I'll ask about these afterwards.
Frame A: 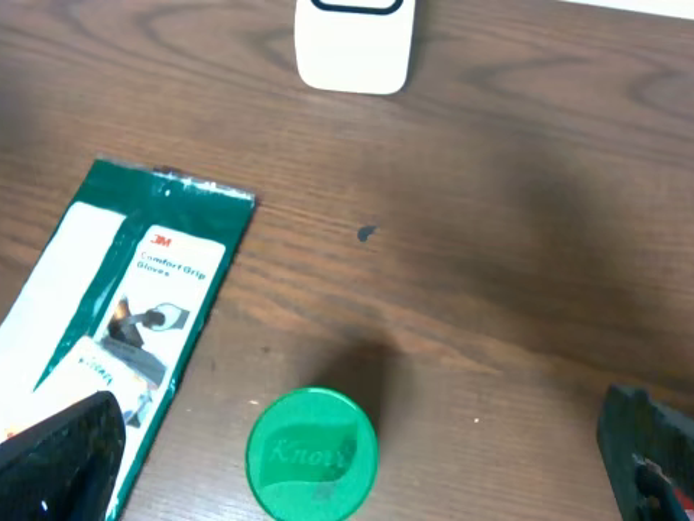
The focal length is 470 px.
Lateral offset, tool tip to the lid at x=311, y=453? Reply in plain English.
About 0.020m left, I think.
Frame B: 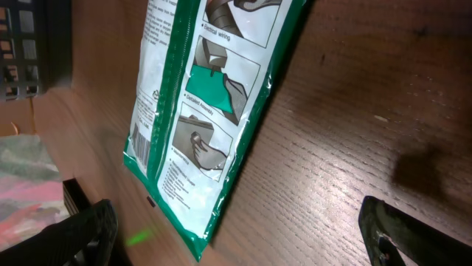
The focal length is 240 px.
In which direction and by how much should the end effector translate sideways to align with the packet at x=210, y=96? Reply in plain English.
Roughly 0.016m left for the packet at x=210, y=96.
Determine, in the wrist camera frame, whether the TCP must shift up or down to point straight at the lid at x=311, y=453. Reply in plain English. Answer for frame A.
Down, as the camera sees it.
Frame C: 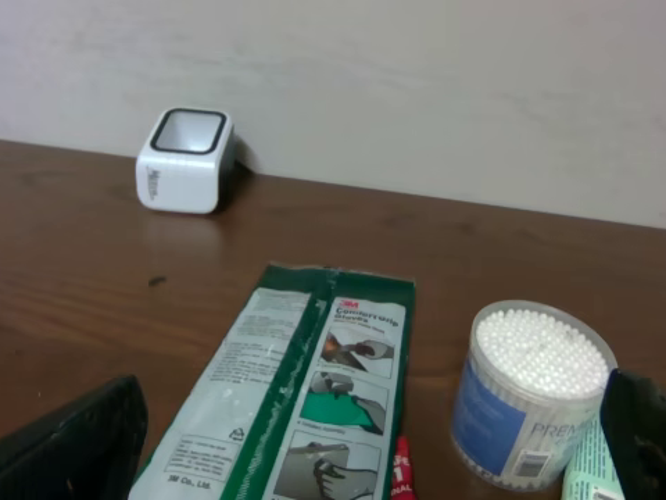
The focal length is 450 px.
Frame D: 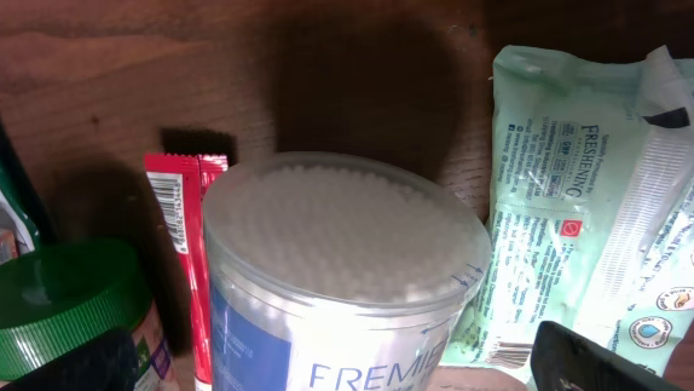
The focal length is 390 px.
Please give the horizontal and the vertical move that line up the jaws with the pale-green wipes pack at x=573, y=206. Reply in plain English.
Approximately 0.070m right and 0.028m up.
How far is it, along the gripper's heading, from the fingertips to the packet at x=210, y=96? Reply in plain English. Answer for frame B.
Around 0.080m to go.
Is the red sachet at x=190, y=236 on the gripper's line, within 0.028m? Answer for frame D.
no
